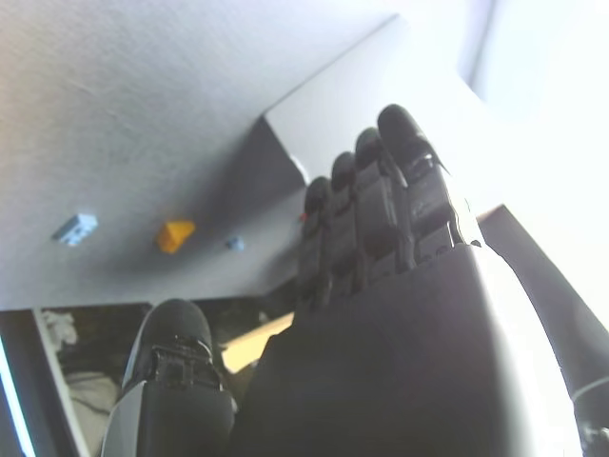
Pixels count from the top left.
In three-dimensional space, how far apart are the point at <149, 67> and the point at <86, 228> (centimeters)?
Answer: That's roughly 16.1 cm.
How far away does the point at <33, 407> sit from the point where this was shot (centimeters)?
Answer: I'd say 48.9 cm.
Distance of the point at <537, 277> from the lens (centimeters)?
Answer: I'd estimate 59.3 cm.
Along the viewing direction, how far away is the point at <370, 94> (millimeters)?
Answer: Roughly 252 mm.
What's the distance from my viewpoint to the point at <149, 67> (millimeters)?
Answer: Looks like 190 mm.
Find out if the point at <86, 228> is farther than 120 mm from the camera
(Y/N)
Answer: Y
